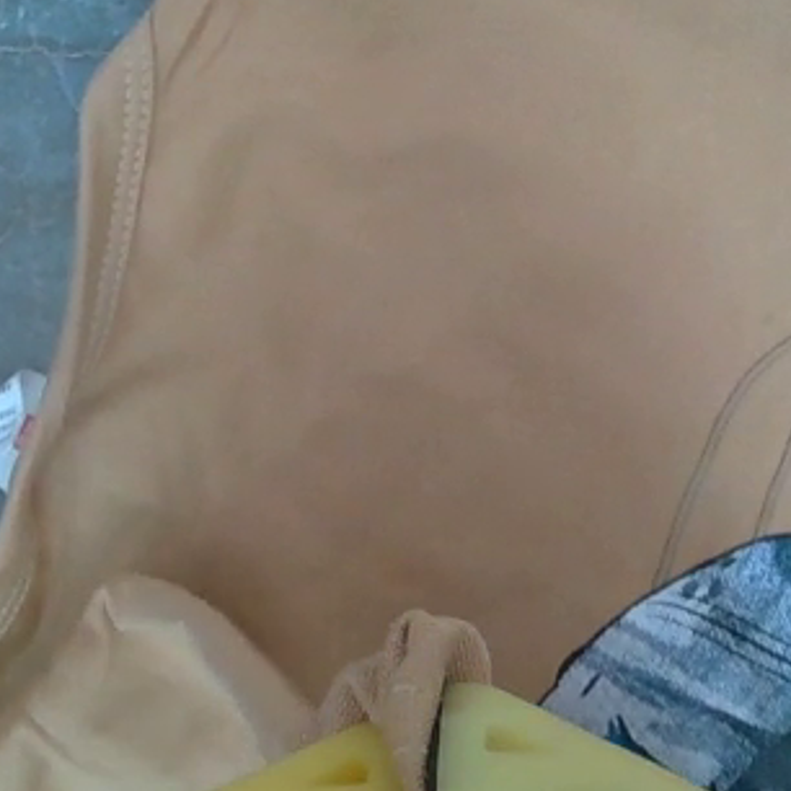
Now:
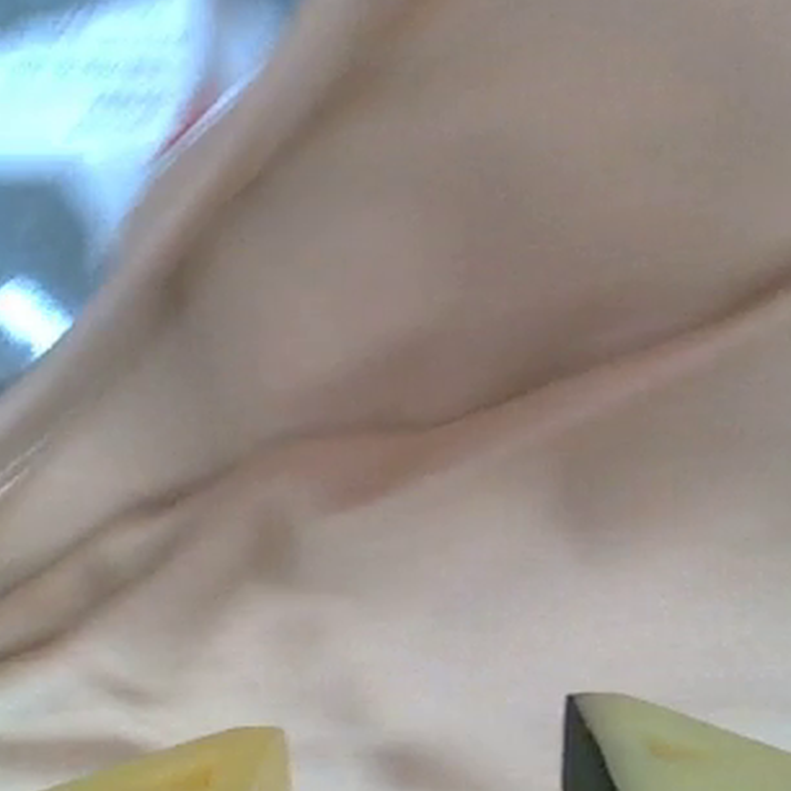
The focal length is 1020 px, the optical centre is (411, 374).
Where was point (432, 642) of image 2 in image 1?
out of view
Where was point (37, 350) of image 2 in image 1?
out of view
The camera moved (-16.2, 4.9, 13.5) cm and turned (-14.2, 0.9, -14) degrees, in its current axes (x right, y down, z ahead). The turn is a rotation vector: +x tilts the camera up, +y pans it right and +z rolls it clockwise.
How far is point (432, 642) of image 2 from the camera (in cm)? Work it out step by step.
Match in image 1: out of view, so can't triangulate
Depth by eye ≈ 12.3 cm
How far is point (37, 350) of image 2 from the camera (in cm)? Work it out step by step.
Match in image 1: out of view, so can't triangulate
Depth by eye ≈ 11.4 cm
